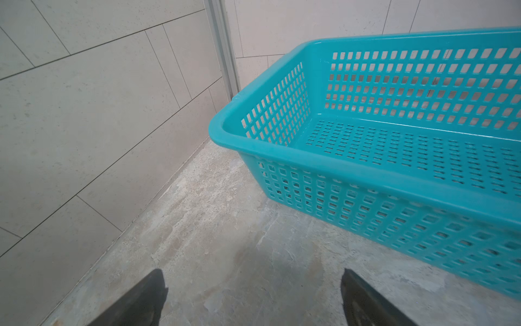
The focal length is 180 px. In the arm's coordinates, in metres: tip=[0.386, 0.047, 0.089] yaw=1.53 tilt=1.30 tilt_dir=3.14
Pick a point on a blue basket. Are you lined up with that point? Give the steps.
Blue basket: at (373, 131)
Where the gripper would land if lowered straight down: (268, 312)
Offset right in the picture ≈ 0.173 m
Offset up in the picture ≈ 0.202 m
Picture right, in the arm's axes = (cos(yaw), sin(yaw)) = (cos(1.53), sin(1.53)) = (0.041, 0.999)
Picture up, in the arm's axes = (-sin(yaw), cos(yaw)) = (-0.999, 0.041)
Move = offset right × picture right + offset up × picture up = 0.173 × (0.041, 0.999) + 0.202 × (-0.999, 0.041) = (-0.195, 0.181) m
Target = tip + move = (0.386, 0.047) + (-0.195, 0.181) = (0.191, 0.228) m
Distance to move = √((-0.195)² + 0.181²) = 0.266 m
Lined up (within 0.02 m)? 0.266 ≥ 0.02, so no
